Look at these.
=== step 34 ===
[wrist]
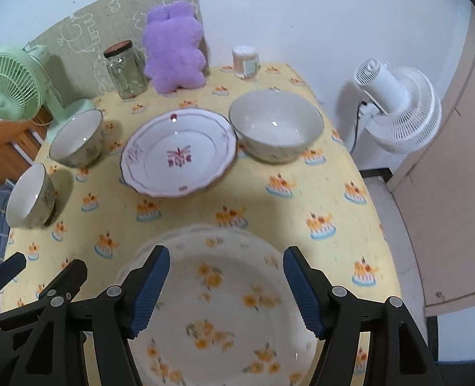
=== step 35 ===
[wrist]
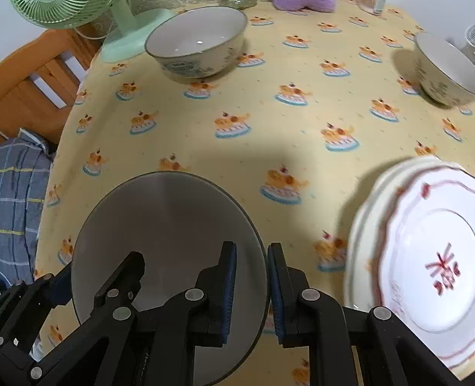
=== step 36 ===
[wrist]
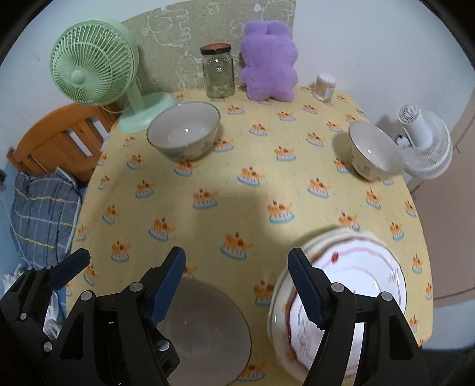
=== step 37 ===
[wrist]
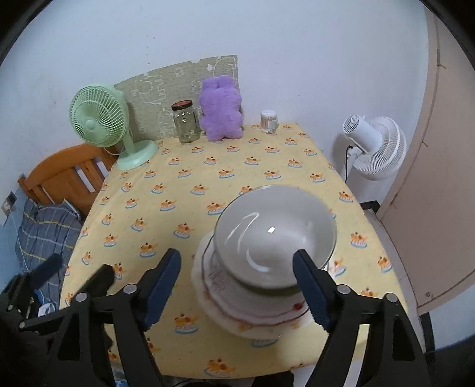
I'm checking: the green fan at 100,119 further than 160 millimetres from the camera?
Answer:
Yes
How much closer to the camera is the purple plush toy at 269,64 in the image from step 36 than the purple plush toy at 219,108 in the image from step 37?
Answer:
198 millimetres
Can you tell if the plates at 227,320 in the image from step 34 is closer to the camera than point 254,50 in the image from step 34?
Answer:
Yes
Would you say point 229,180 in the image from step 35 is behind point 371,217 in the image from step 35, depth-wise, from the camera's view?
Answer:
Yes
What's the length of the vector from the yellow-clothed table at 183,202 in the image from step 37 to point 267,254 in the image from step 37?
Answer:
259 millimetres
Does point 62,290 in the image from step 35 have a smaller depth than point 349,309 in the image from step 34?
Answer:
No
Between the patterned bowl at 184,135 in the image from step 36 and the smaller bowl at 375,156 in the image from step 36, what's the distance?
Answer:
377 millimetres
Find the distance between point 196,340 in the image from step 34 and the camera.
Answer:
179 millimetres
